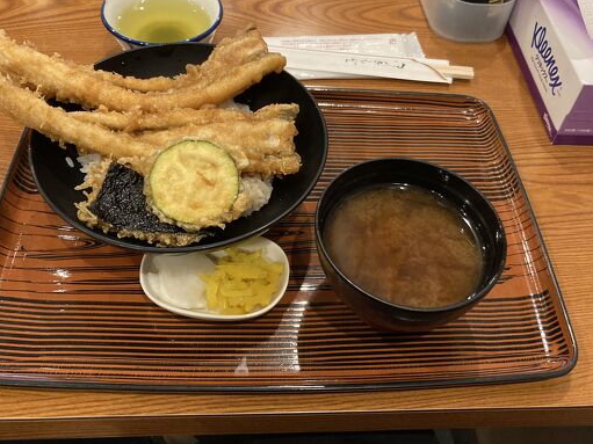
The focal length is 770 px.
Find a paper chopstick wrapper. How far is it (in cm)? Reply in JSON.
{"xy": [367, 65], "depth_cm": 59.9}
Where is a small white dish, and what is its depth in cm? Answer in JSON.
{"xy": [188, 283], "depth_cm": 46.1}
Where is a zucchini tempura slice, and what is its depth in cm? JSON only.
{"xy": [193, 183], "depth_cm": 45.3}
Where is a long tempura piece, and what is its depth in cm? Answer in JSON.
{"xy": [154, 136], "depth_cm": 48.9}
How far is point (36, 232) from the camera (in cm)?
48.6
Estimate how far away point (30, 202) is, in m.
0.497
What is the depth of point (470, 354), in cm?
44.7
